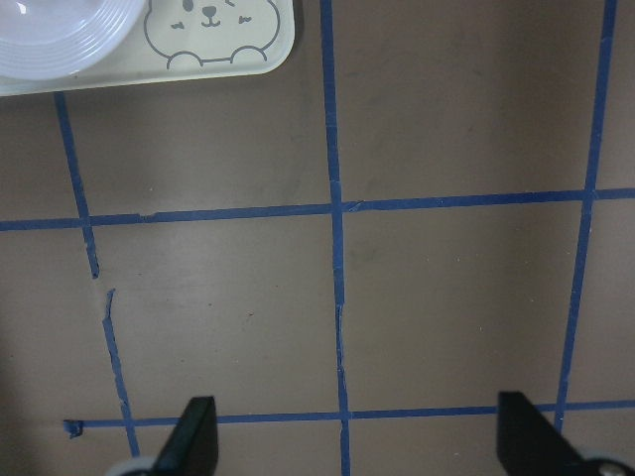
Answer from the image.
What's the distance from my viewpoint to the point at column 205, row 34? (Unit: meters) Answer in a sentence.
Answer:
The range from the camera to the point at column 205, row 34 is 0.394 meters.
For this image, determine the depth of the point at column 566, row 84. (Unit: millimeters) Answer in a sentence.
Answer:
Relative to the camera, the point at column 566, row 84 sits at a depth of 404 millimeters.
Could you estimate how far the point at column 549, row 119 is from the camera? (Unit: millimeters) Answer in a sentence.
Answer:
From where the picture was taken, the point at column 549, row 119 is about 414 millimeters away.
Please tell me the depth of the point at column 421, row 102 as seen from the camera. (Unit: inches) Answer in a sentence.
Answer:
From the viewpoint of this photo, the point at column 421, row 102 is 16.2 inches away.
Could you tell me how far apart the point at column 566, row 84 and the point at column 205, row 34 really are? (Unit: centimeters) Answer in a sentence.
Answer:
The segment joining the point at column 566, row 84 and the point at column 205, row 34 has a length of 31.8 centimeters.
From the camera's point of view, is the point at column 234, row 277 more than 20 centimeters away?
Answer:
yes
